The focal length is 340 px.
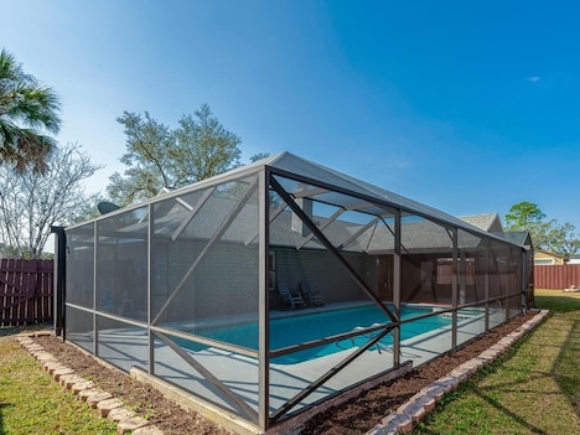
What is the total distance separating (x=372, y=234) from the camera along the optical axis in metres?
6.06

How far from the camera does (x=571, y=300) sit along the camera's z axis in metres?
13.8

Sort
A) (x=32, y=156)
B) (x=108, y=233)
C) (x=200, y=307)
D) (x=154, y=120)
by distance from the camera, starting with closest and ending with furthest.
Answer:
(x=200, y=307) → (x=108, y=233) → (x=32, y=156) → (x=154, y=120)

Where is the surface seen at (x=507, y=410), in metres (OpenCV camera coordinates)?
(2.23, 1.98, 3.28)

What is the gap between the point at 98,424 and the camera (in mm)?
3138

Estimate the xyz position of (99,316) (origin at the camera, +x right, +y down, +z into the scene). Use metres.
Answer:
(-2.72, 1.44, 5.08)

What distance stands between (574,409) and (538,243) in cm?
4944

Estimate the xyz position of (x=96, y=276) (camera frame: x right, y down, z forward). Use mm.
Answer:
(-2811, 880, 5176)

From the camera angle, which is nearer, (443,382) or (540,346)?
(443,382)

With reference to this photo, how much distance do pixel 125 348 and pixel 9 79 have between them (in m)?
9.31

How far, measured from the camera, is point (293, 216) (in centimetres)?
446

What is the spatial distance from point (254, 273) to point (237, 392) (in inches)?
47.1

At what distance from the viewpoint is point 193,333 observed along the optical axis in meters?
3.40

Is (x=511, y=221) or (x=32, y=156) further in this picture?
(x=511, y=221)

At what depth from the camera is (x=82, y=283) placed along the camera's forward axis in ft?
18.8

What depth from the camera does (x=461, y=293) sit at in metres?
6.76

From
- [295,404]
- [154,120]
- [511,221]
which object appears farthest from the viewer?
[511,221]

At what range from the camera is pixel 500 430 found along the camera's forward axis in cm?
287

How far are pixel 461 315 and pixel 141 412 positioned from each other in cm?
577

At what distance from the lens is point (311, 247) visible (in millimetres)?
6431

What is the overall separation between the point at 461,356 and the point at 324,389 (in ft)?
9.38

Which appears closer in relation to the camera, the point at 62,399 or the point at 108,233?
the point at 62,399

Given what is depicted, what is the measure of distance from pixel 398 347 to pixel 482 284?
4004 millimetres
